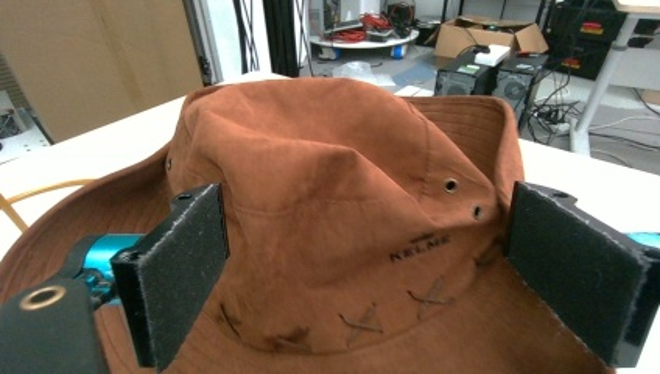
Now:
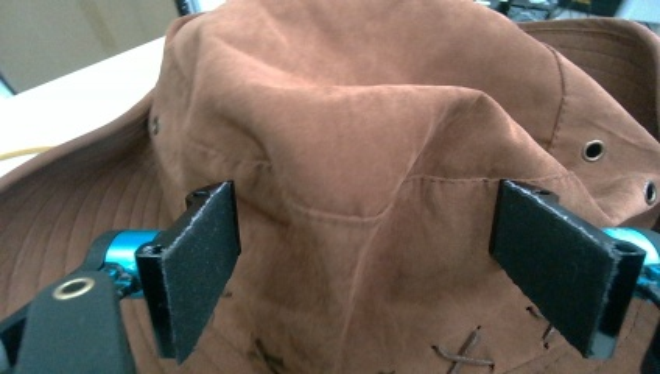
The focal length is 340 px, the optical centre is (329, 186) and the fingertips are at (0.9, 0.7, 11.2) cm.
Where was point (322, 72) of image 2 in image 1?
[275, 130]
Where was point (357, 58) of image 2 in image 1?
[301, 123]
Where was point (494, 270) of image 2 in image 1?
[376, 264]
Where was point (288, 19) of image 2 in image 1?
[256, 99]
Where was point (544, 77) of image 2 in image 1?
[417, 138]
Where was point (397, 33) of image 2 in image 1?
[330, 108]
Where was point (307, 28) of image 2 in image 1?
[269, 104]
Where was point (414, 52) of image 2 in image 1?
[340, 120]
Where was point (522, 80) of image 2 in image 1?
[404, 140]
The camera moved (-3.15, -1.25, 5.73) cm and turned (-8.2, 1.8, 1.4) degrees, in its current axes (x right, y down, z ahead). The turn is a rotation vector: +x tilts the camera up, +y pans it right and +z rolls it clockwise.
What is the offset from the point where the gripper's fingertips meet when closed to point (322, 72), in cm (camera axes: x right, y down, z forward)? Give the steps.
In image 1: (275, 130)
Lens distortion: small
Without the rotation = (275, 130) rotated by (8.2, -1.8, -1.4) degrees = (260, 80)
Disparity in x = 260 - 322 = -62 px
Pixels from centre = 260 - 329 = -69 px
Depth = (focal length * move right - pixels from centre * move ahead) / disparity = (340 * (-3.15) - (-69) * 5.73) / (-62) = (-1071 - (-395.37)) / (-62) = -675.63 / (-62) = 10.9 cm
Right of the camera = (x - centre x) * depth / focal length = (322 - 329) * 10.9 / 340 = -0.2 cm
Down from the camera = (y - centre y) * depth / focal length = (72 - 186) * 10.9 / 340 = -3.7 cm
From the fingertips = (right, down, depth) - fingertips = (-0.2, -3.7, 10.9) - (0.9, 0.7, 11.2) = (-1.1, -4.4, -0.3) cm
Would the fingertips close on that exact spot? no
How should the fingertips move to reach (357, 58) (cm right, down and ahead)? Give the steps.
In image 1: (301, 123)
Lens distortion: small
Without the rotation = (301, 123) rotated by (8.2, -1.8, -1.4) degrees = (287, 72)
Disparity in x = 287 - 357 = -70 px
Pixels from centre = 287 - 329 = -42 px
Depth = (focal length * move right - pixels from centre * move ahead) / disparity = (340 * (-3.15) - (-42) * 5.73) / (-70) = (-1071 - (-240.66)) / (-70) = -830.34 / (-70) = 11.9 cm
Right of the camera = (x - centre x) * depth / focal length = (357 - 329) * 11.9 / 340 = 1.0 cm
Down from the camera = (y - centre y) * depth / focal length = (58 - 186) * 11.9 / 340 = -4.5 cm
From the fingertips = (right, down, depth) - fingertips = (1.0, -4.5, 11.9) - (0.9, 0.7, 11.2) = (0.1, -5.2, 0.7) cm
Would the fingertips close on that exact spot? no
